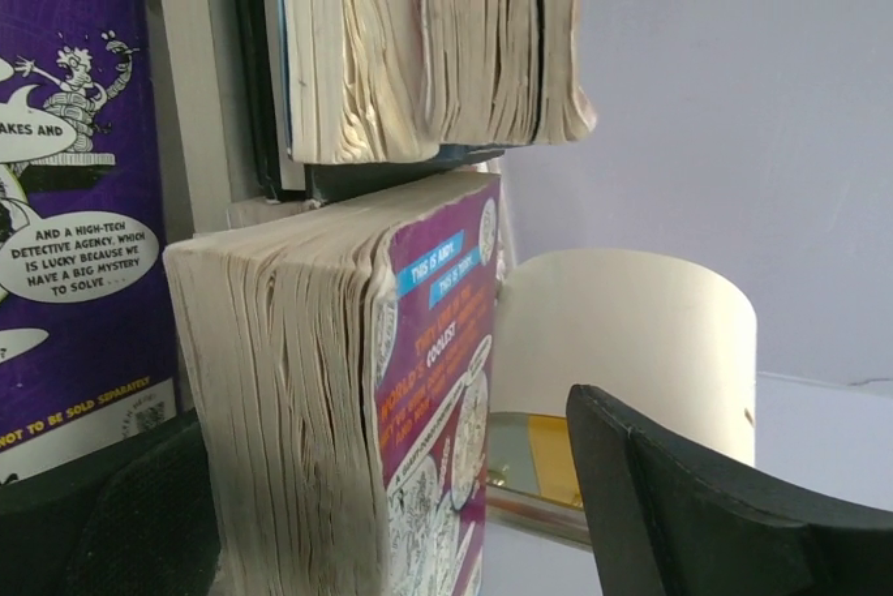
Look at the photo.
Measured against the claw, the purple book at (28, 331) lies left.
Looking down the gripper's axis, the fingertips are behind the purple book at (28, 331) by 12 millimeters.
